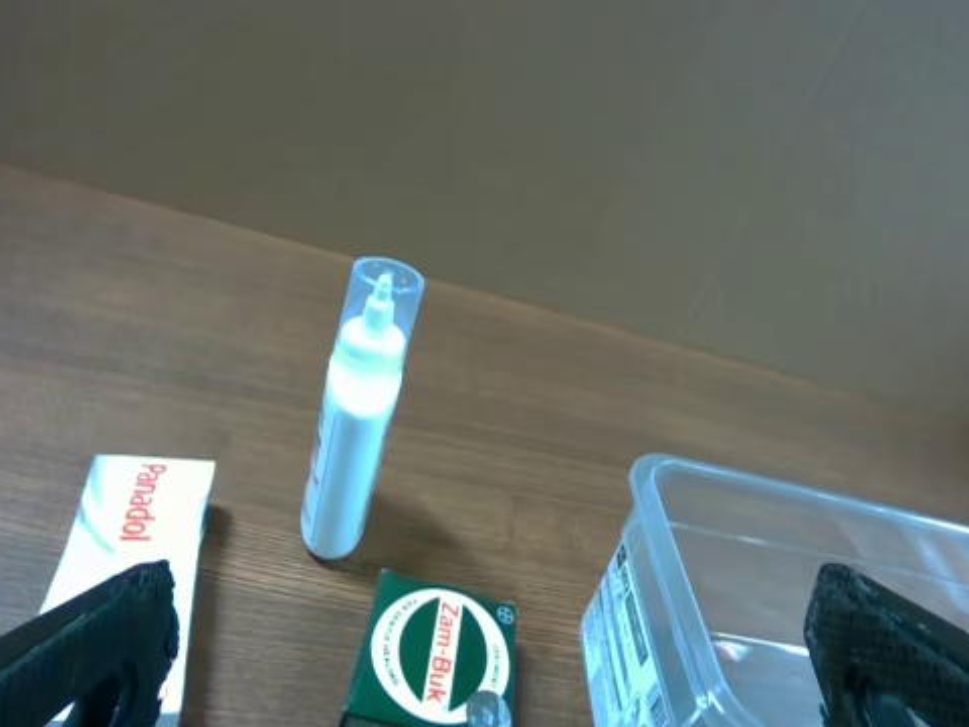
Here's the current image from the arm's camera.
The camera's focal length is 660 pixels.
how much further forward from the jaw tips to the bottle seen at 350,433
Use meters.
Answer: Around 0.156 meters.
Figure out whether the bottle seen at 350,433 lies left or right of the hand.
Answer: Left.
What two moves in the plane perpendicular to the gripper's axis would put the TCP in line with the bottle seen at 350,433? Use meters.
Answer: Left: 0.059 meters / down: 0.070 meters.
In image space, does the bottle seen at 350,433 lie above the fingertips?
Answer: Yes.
